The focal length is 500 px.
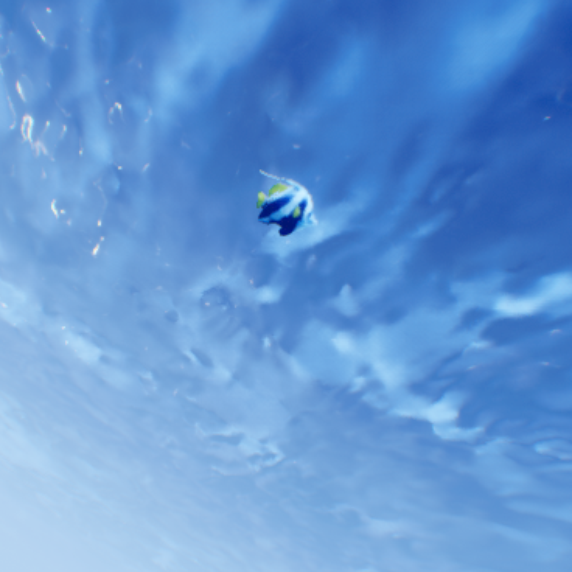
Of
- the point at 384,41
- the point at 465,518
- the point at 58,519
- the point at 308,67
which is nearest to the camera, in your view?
the point at 384,41

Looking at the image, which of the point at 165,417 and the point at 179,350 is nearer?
the point at 179,350

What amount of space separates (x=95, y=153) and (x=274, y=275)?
17.0ft

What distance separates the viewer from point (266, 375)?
14766 millimetres

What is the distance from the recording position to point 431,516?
1628cm

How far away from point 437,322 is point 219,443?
36.9ft

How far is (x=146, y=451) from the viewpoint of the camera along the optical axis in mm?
22653

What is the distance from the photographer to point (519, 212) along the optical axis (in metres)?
8.79

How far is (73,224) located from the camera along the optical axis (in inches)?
538

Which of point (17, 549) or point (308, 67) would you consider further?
point (17, 549)

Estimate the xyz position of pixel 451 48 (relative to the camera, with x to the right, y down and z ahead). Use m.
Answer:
(2.35, -3.43, 7.58)

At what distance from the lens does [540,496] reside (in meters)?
13.5

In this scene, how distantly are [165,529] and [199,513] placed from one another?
6.23 m

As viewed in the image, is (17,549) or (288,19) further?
(17,549)

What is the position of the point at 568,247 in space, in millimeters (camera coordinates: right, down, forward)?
(4662, -620, 8895)

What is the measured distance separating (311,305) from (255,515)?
14.3m

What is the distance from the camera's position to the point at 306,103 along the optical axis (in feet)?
29.1

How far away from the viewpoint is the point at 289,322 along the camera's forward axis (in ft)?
42.1

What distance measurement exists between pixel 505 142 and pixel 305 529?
713 inches

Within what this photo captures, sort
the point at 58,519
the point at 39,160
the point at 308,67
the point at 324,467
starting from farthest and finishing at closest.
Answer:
1. the point at 58,519
2. the point at 324,467
3. the point at 39,160
4. the point at 308,67

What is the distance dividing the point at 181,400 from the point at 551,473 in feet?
37.9

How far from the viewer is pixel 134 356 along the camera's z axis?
17239mm

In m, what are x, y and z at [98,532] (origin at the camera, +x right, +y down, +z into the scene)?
(-15.18, 19.87, 38.26)
